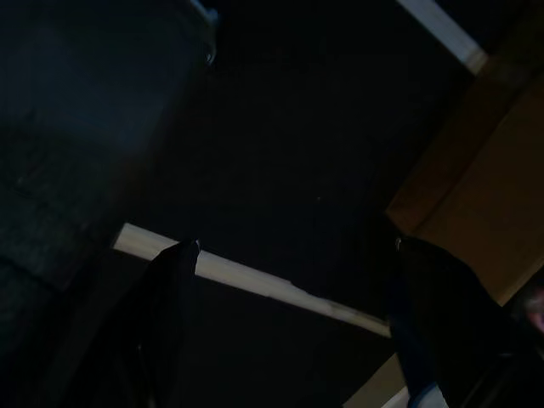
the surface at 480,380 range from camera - 2.6 in.
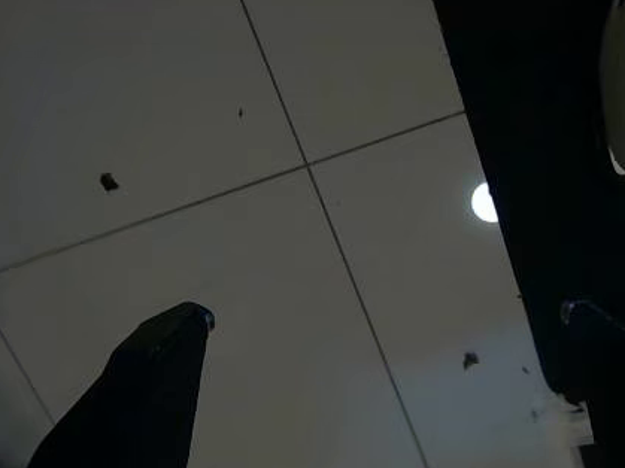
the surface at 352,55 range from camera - 23.1 in.
